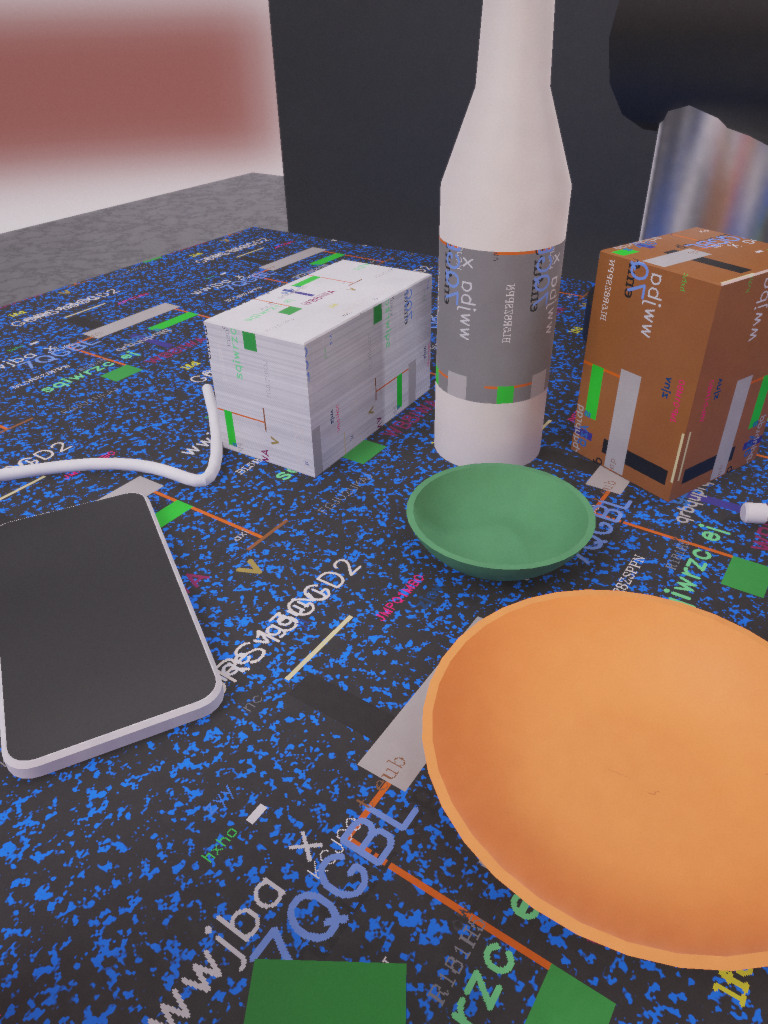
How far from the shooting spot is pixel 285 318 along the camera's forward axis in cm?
37.6

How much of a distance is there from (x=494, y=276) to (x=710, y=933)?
26.4cm

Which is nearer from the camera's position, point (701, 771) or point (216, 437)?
point (701, 771)

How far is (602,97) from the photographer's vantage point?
2.124 feet

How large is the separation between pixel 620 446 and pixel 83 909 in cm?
30.7

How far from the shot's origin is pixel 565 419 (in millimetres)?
441

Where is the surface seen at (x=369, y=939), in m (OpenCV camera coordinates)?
(-0.004, 0.115, 0.197)

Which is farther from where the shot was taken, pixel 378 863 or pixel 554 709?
pixel 554 709

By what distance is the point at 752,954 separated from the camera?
164mm

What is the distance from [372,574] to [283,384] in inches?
4.39

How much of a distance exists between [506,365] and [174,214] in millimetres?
4924

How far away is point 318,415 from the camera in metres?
0.375

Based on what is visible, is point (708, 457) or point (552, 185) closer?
point (552, 185)

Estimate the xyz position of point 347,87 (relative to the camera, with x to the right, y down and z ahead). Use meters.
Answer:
(-0.039, -0.451, 0.777)

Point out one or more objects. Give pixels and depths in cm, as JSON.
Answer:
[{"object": "box", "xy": [320, 362], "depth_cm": 36.3}, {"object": "phone", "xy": [95, 636], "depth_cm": 28.3}]

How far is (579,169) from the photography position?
68.7 centimetres

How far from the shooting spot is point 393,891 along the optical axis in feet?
0.681

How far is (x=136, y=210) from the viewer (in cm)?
481.8
